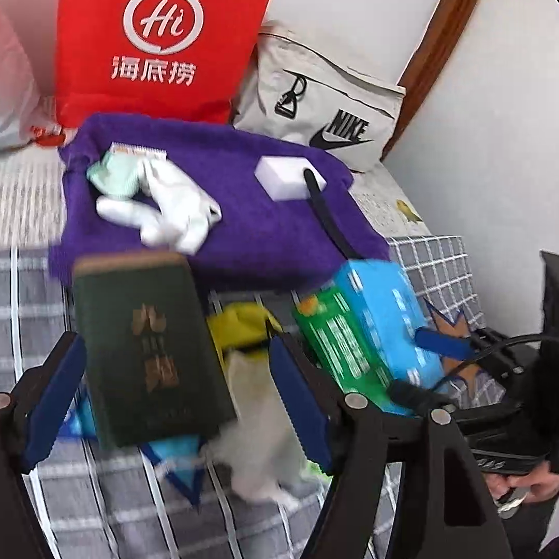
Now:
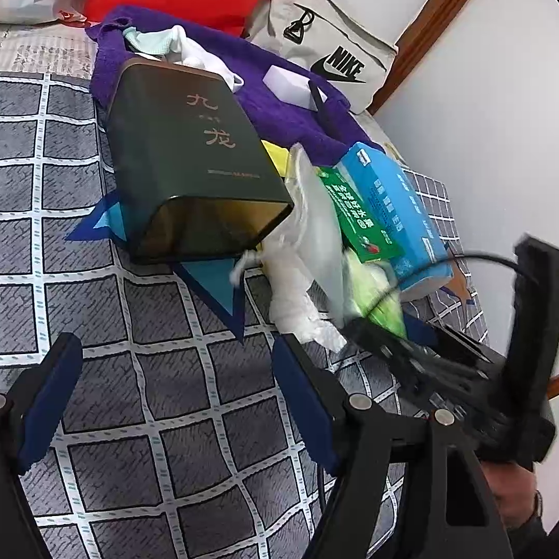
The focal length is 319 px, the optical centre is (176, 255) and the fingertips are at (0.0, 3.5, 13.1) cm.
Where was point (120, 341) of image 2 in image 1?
[97, 518]
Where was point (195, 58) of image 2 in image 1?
[163, 201]
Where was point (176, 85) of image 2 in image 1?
[122, 290]
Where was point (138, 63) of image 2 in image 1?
[82, 273]
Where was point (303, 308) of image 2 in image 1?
[262, 483]
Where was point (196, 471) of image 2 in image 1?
out of view
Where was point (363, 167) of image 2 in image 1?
[356, 295]
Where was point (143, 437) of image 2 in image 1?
out of view
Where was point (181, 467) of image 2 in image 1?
out of view
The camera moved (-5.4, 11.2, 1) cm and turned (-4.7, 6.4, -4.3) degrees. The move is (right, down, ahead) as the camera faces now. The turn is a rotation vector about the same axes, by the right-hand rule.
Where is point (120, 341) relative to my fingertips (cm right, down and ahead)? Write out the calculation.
In image 1: (97, 518)
Lens distortion: too large to triangulate
Depth by eye ≈ 14.2 cm
Right of the camera ≈ -2.6 cm
Down from the camera ≈ 4.0 cm
From the fingertips = (right, down, depth) − fingertips = (-2.6, 4.0, 14.2) − (0.0, 3.5, 13.1) = (-2.6, 0.5, 1.1) cm
Between the fingers? maybe
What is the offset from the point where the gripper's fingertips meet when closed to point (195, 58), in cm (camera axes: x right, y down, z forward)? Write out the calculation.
In image 1: (163, 201)
Lens distortion: too large to triangulate
Depth by eye ≈ 26.2 cm
Right of the camera ≈ 1.8 cm
Down from the camera ≈ -18.8 cm
From the fingertips = (right, down, depth) − fingertips = (1.8, -18.8, 26.2) − (0.0, 3.5, 13.1) = (1.8, -22.3, 13.1) cm
Between the fingers? no
